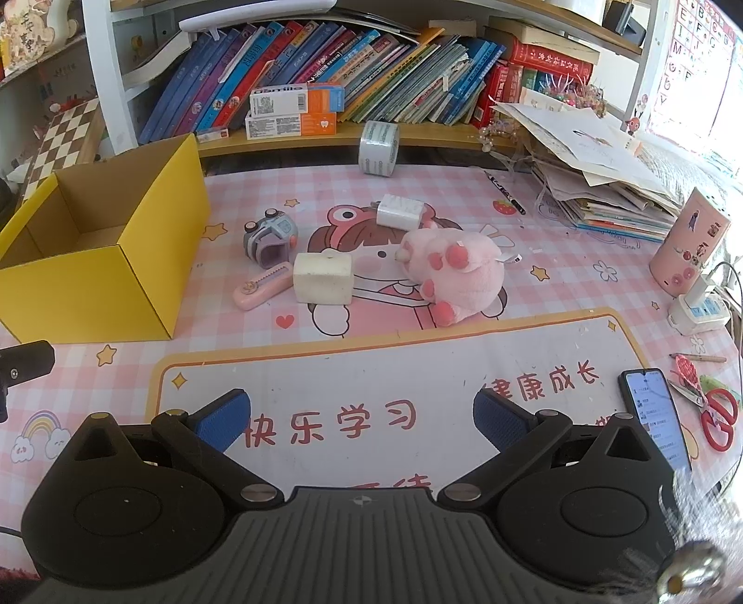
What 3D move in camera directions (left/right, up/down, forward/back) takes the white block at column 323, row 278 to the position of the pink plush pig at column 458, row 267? Right: 113 mm; up: 7 mm; back: 26 mm
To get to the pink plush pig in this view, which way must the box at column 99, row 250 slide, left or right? Right
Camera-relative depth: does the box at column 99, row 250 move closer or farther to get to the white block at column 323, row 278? Farther
